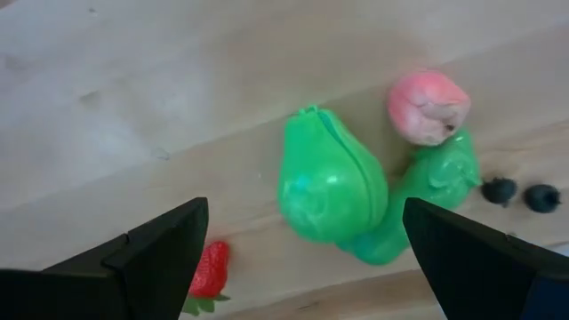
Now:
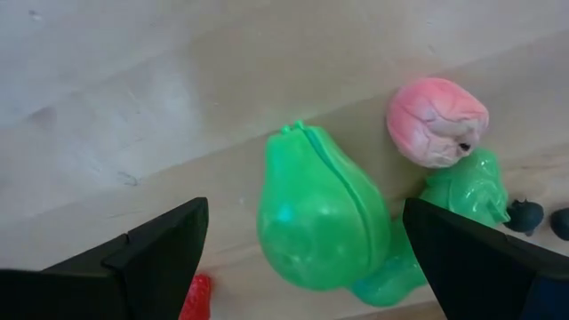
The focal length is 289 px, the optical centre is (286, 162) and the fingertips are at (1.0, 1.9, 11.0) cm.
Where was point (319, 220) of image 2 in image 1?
[330, 187]
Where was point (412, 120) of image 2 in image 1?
[408, 105]
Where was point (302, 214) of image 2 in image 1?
[317, 181]
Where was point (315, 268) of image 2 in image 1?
[326, 222]
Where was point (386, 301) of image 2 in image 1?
[380, 260]
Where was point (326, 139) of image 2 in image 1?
[336, 120]
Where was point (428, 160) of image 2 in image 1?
[418, 138]
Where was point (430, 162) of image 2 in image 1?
[420, 139]
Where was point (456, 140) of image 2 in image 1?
[443, 122]
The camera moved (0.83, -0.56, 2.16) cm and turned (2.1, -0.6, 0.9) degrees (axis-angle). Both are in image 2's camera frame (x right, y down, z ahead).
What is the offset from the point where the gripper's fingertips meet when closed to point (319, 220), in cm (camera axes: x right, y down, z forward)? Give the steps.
In image 1: (330, 187)
Lens distortion: small
Corrected for the turn = (330, 187) rotated by (-2.1, 0.6, -0.9) degrees = (334, 197)
Parallax in y = 197 − 220 = -23 px
Pixels from centre = 197 − 162 = 35 px
Depth = (focal length × move down − pixels from centre × move ahead) ÷ parallax = (289 × (-0.56) − 35 × 2.16) ÷ (-23) = (-161.84 − 75.6) ÷ (-23) = -237.44 ÷ (-23) = 10.3 cm
Right of the camera = (x − centre x) × depth ÷ focal length = (319 − 286) × 10.3 ÷ 289 = 1.2 cm
Down from the camera = (y − centre y) × depth ÷ focal length = (220 − 162) × 10.3 ÷ 289 = 2.1 cm
From the fingertips = (right, down, depth) − fingertips = (1.2, 2.1, 10.3) − (1.0, 1.9, 11.0) = (0.2, 0.2, -0.7) cm
Would closing now pinch that exact spot? yes
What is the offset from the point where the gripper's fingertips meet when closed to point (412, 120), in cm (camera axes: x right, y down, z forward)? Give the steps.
In image 1: (408, 105)
Lens distortion: small
Corrected for the turn = (408, 105) rotated by (-2.1, 0.6, -0.9) degrees = (410, 114)
Parallax in y = 114 − 120 = -6 px, too small to triangulate
Estimated depth ≈ 9.5 cm
Right of the camera = (x − centre x) × depth ÷ focal length = (412 − 286) × 9.5 ÷ 289 = 4.1 cm
Down from the camera = (y − centre y) × depth ÷ focal length = (120 − 162) × 9.5 ÷ 289 = -1.4 cm
From the fingertips = (right, down, depth) − fingertips = (4.1, -1.4, 9.5) − (1.0, 1.9, 11.0) = (3.1, -3.3, -1.5) cm
Would closing now pinch that exact spot? no
